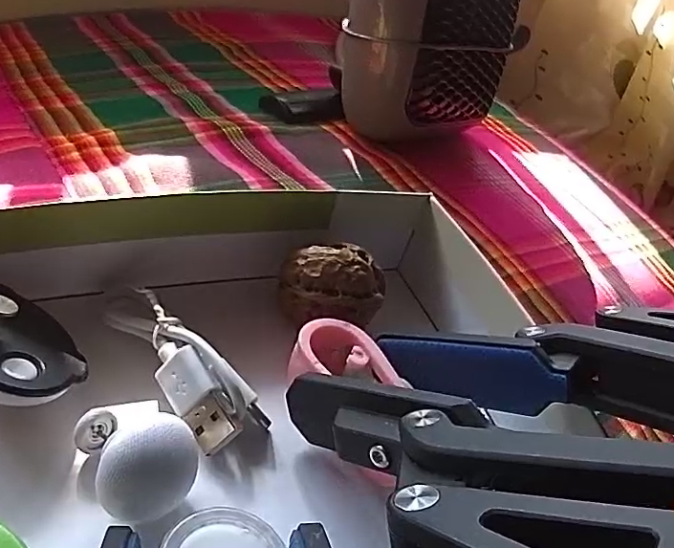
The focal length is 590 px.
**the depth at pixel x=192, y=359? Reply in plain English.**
The distance from the camera to pixel x=192, y=359 is 14.4 cm.

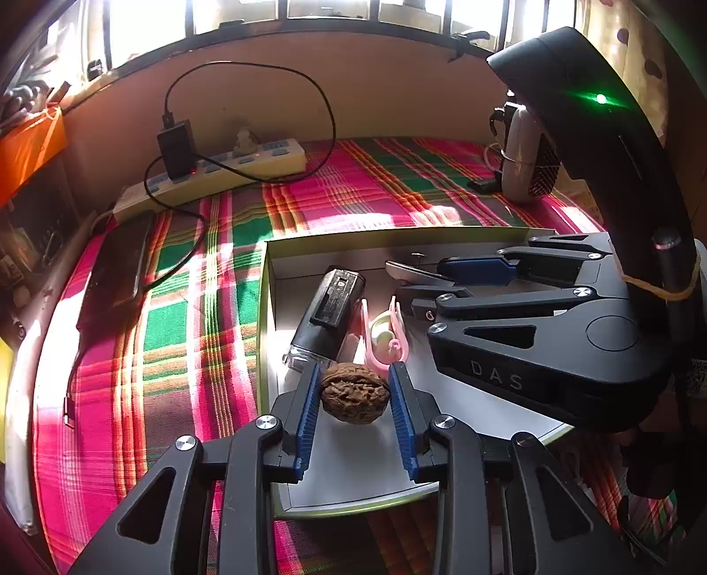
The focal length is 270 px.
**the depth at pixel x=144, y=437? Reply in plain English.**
The distance from the camera to pixel x=144, y=437 is 10.9 cm.

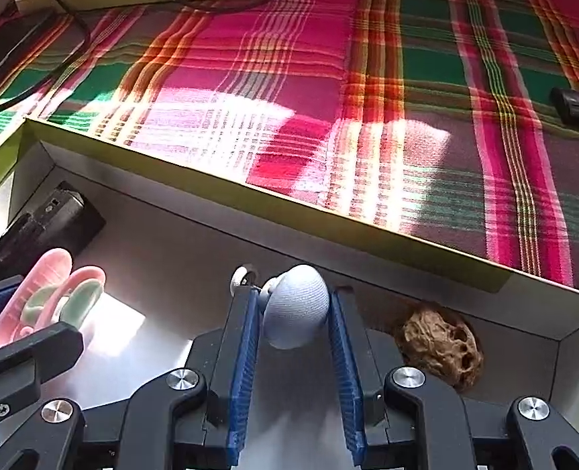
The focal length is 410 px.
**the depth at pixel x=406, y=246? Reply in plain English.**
The distance from the camera to pixel x=406, y=246 is 11.7 cm.

